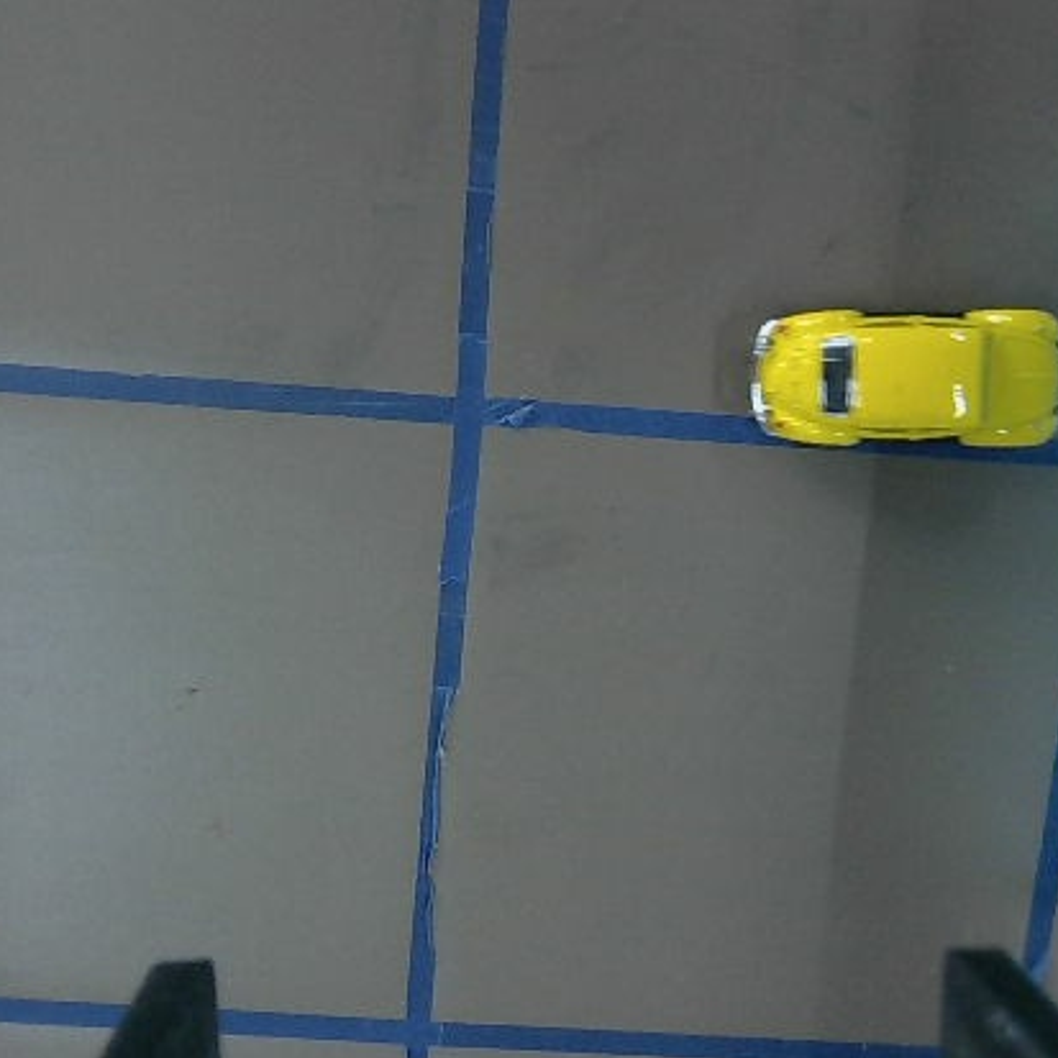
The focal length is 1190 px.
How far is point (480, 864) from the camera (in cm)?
45.4
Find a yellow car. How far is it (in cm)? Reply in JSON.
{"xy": [841, 377], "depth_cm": 39.7}
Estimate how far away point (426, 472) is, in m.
0.431
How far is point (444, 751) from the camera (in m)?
0.447
